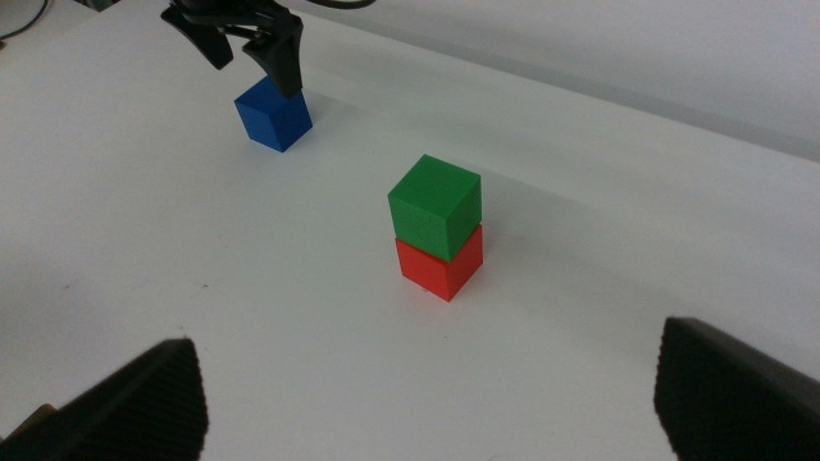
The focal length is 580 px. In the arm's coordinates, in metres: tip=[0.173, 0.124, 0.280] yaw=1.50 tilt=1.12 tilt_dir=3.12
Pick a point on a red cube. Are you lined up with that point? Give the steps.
Red cube: at (437, 266)
Going straight down, the gripper lands: below the image
Offset right in the image ≈ -0.006 m
Offset up in the image ≈ 0.230 m
Image right, in the arm's axes = (cos(yaw), sin(yaw)) = (cos(1.50), sin(1.50)) = (0.071, 0.997)
Image up, in the arm's axes = (-sin(yaw), cos(yaw)) = (-0.997, 0.071)
Move = offset right × image right + offset up × image up = -0.006 × (0.071, 0.997) + 0.230 × (-0.997, 0.071) = (-0.230, 0.010) m
Goal = tip + move = (0.173, 0.124) + (-0.230, 0.010) = (-0.057, 0.134) m
Distance to move = √((-0.230)² + 0.010²) = 0.230 m
Lined up (within 0.02 m)? 0.230 ≥ 0.02, so no
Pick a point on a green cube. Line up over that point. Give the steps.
Green cube: at (436, 204)
Going straight down, the gripper lands: below the image
Offset right in the image ≈ -0.004 m
Offset up in the image ≈ 0.235 m
Image right, in the arm's axes = (cos(yaw), sin(yaw)) = (cos(1.50), sin(1.50)) = (0.071, 0.997)
Image up, in the arm's axes = (-sin(yaw), cos(yaw)) = (-0.997, 0.071)
Move = offset right × image right + offset up × image up = -0.004 × (0.071, 0.997) + 0.235 × (-0.997, 0.071) = (-0.235, 0.013) m
Goal = tip + move = (0.173, 0.124) + (-0.235, 0.013) = (-0.062, 0.137) m
Distance to move = √((-0.235)² + 0.013²) = 0.235 m
Lined up already (within 0.02 m)? 0.235 ≥ 0.02, so no
